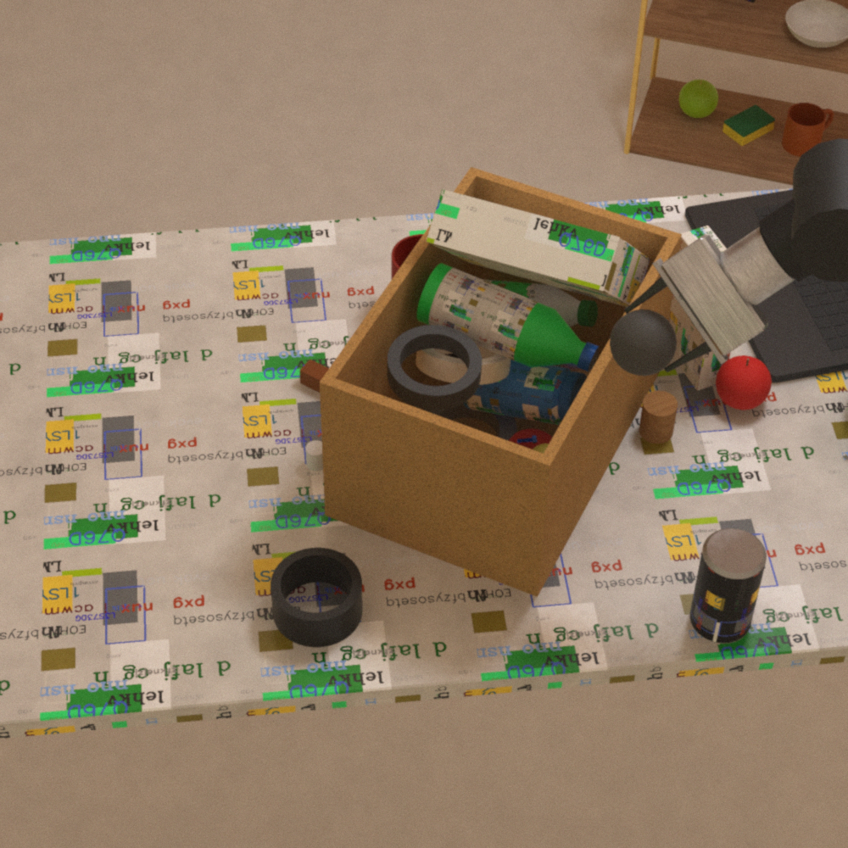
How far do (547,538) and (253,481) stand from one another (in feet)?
1.20

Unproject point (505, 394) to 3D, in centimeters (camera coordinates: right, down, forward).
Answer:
(9.2, -3.3, 216.3)

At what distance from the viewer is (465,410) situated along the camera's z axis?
2.25 metres

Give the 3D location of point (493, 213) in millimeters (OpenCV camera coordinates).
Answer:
(75, -227, 2062)

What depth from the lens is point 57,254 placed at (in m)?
2.43

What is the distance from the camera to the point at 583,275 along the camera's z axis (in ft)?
6.65

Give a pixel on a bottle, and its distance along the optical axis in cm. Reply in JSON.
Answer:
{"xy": [501, 320], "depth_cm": 209.0}

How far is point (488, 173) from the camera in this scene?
2.21 m

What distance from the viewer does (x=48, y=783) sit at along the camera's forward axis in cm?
288.9

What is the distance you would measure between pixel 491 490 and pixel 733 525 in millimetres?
326

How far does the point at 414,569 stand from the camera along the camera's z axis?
2107 mm

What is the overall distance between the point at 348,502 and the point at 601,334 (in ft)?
1.31

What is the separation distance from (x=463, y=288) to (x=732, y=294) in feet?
1.16

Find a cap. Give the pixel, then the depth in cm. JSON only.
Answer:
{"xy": [315, 455], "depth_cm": 217.9}

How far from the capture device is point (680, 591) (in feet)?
6.86

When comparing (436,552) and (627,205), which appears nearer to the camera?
(436,552)

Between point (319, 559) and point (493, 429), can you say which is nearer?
point (319, 559)

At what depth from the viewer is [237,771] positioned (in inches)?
114.42

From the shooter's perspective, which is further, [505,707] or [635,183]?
[635,183]
